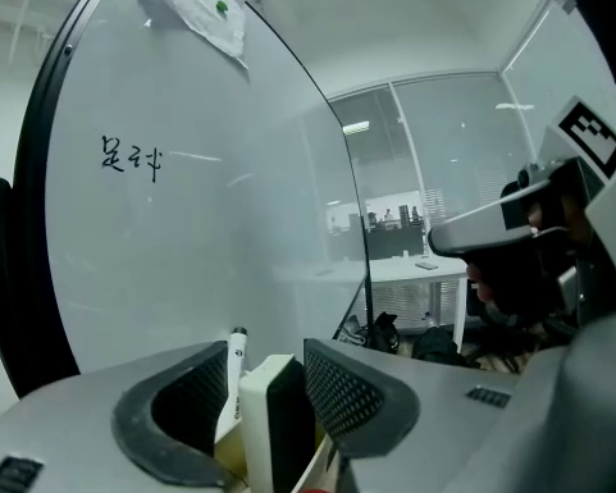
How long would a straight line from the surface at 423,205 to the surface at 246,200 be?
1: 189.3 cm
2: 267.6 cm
1
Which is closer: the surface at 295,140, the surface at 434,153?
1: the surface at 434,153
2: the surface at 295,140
2
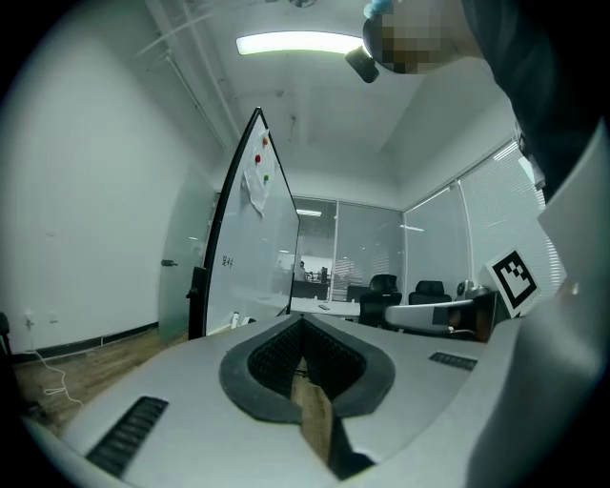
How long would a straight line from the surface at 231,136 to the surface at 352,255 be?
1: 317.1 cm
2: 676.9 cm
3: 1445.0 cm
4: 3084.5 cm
1
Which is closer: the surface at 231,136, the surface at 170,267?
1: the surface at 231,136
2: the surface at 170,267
2
